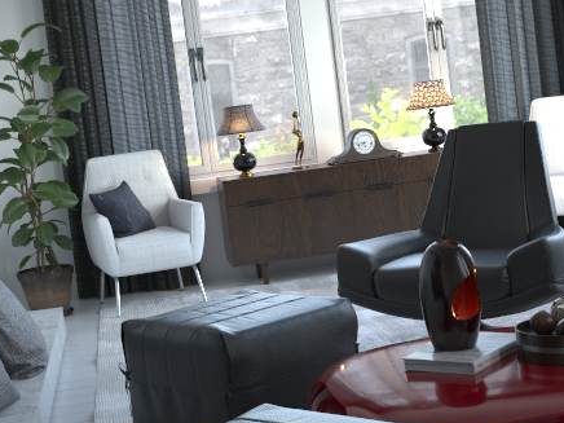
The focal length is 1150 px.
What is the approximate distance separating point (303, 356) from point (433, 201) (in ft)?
4.63

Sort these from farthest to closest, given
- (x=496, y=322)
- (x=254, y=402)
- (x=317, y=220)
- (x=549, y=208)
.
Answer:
(x=317, y=220) → (x=496, y=322) → (x=549, y=208) → (x=254, y=402)

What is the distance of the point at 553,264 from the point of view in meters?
4.00

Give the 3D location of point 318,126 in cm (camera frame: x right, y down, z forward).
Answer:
(21, -51, 685)

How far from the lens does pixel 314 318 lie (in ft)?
11.9

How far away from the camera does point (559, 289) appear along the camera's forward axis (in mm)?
4018

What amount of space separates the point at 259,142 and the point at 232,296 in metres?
2.92

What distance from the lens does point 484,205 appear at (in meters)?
4.66

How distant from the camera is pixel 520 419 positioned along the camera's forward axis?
103 inches

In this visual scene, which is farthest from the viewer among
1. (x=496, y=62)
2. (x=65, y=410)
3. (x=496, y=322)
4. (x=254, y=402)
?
(x=496, y=62)

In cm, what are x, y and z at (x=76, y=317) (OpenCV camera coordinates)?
(-110, 57, 607)

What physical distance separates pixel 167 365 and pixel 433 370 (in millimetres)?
972

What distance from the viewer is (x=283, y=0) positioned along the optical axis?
267 inches

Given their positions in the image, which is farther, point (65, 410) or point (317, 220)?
point (317, 220)

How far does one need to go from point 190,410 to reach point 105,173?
3.05 m

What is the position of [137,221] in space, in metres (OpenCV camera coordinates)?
(-0.77, 0.06, 6.10)

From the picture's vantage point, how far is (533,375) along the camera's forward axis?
111 inches

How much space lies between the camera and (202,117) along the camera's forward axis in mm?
6731

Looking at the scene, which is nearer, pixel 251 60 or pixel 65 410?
pixel 65 410

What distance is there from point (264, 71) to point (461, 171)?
2.31 metres

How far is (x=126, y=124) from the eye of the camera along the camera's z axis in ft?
21.5

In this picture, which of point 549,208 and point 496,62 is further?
point 496,62

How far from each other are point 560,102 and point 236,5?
6.35 ft
